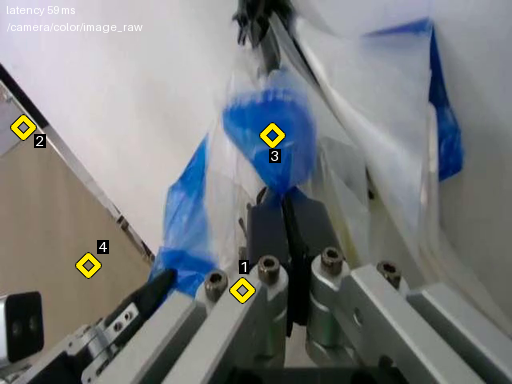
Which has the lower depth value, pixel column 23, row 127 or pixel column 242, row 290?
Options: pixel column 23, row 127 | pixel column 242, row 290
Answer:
pixel column 242, row 290
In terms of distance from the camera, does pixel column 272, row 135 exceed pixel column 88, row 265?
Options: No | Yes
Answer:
No
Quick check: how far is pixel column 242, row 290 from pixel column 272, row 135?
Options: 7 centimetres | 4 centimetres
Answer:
7 centimetres
